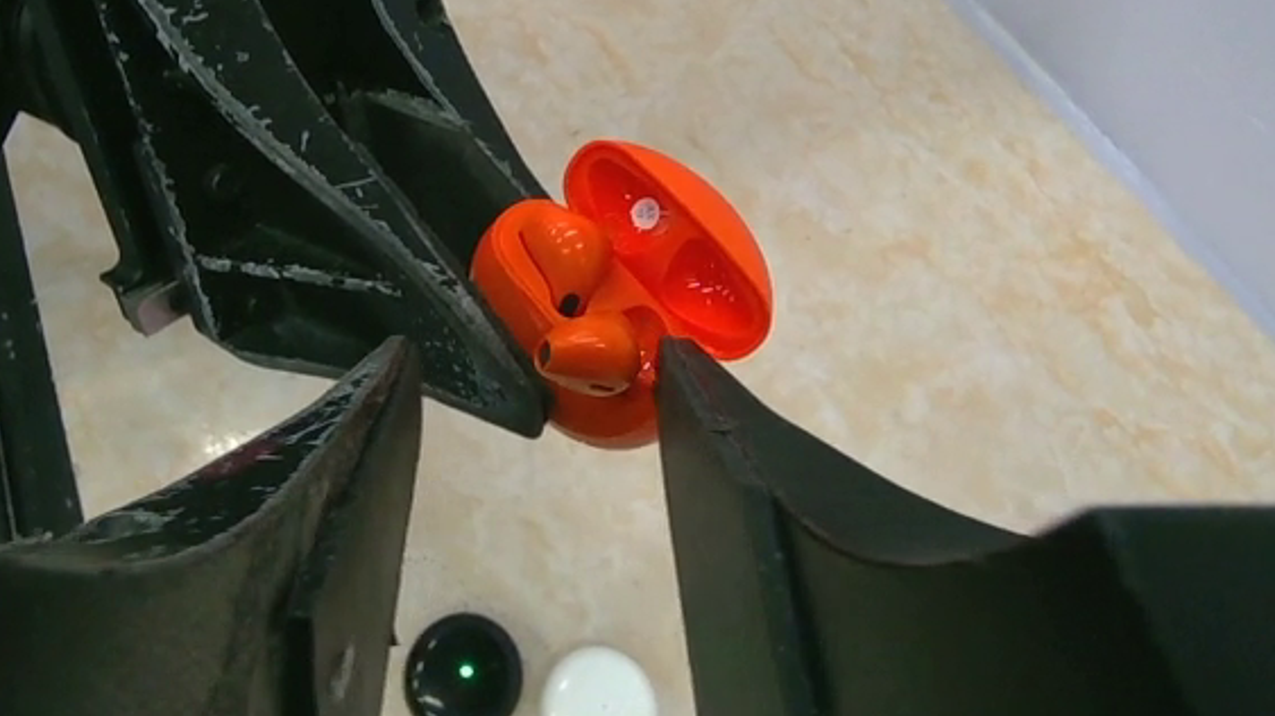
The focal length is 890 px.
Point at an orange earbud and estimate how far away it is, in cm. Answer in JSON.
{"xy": [585, 352], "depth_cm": 14.8}
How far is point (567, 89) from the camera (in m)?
0.598
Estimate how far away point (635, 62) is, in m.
0.628
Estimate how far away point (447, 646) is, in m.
0.358
